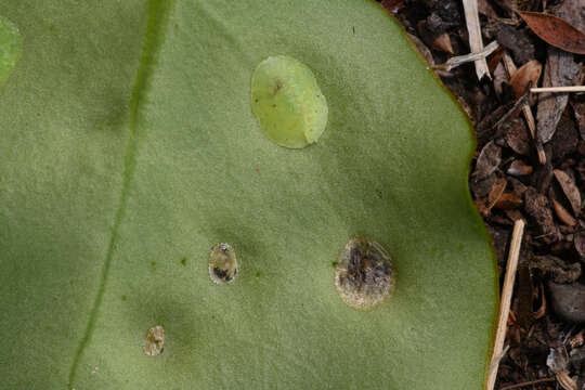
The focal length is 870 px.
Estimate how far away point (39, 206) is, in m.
0.070
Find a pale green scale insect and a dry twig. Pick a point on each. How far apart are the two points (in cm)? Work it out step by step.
Pale green scale insect: at (288, 102), depth: about 7.2 cm
Dry twig: at (527, 113), depth: about 8.1 cm
Difference in the image plane: about 2.2 cm
Depth difference = 8.1 - 7.2 = 0.9 cm
Total distance = sqrt(difference in the image plane^2 + depth difference^2) = sqrt(2.2^2 + 0.9^2) = 2.4 cm
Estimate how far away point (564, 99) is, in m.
0.081
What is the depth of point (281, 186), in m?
0.072
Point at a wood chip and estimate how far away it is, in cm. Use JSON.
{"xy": [541, 215], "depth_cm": 8.1}
